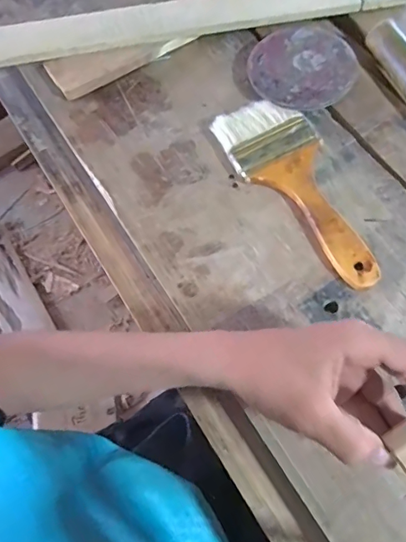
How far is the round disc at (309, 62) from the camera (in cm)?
39.0
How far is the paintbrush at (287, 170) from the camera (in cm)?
34.6
